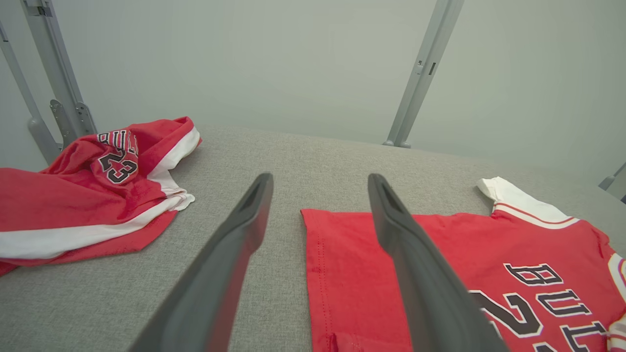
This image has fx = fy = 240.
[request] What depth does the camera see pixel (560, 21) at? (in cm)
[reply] 62
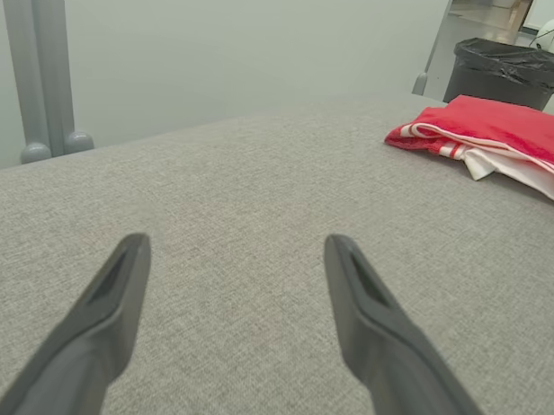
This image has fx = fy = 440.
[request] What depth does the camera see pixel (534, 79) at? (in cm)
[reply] 117
